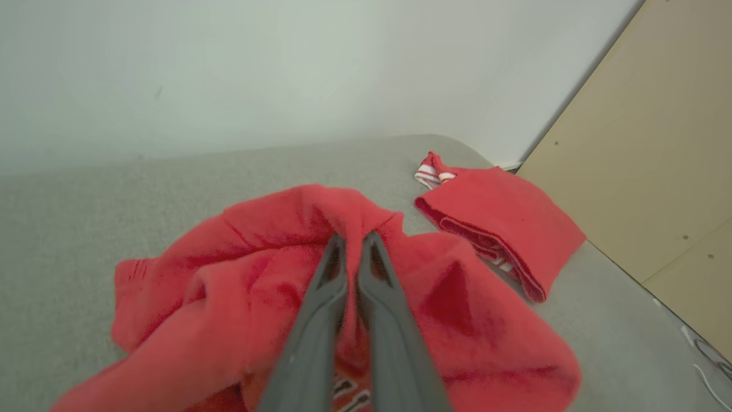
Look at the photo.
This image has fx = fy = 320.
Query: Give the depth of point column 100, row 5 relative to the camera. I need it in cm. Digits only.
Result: 29.8
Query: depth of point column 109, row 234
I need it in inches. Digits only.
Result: 8.5
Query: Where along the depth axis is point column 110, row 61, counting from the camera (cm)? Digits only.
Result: 32.9
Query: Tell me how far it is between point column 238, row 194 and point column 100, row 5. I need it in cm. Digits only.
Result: 23.3
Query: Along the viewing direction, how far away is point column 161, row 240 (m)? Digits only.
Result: 0.226
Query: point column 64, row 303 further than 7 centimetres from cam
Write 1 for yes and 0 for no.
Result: 1
